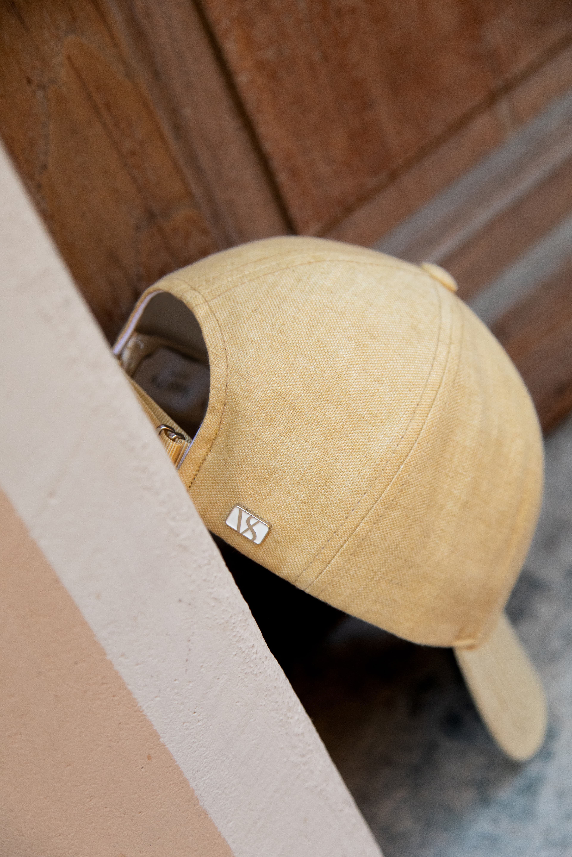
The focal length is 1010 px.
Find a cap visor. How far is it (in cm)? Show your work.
Position in the image: (506, 692)
Edges: (489, 637), (528, 757)
Apparent span = √((528 − 489)² + (757 − 637)²) = 126 px
Real span ≈ 6.1 cm
Depth = focal length × real span / apparent span = 1010 × 6.1 / 126 = 48.9 cm
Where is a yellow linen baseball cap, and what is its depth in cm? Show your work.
Position in the image: (354, 443)
Edges: (200, 263), (543, 739)
Apparent span = √((543 − 200)² + (739 − 263)²) = 587 px
Real span ≈ 23.7 cm
Depth = focal length × real span / apparent span = 1010 × 23.7 / 587 = 40.8 cm
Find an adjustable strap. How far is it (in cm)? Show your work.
Position in the image: (165, 427)
Edges: (126, 374), (183, 459)
Apparent span = √((183 − 126)² + (459 − 374)²) = 102 px
Real span ≈ 4.1 cm
Depth = focal length × real span / apparent span = 1010 × 4.1 / 102 = 40.6 cm
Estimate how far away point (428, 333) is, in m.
0.420
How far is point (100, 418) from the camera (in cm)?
31.4
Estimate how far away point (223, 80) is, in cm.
51.6
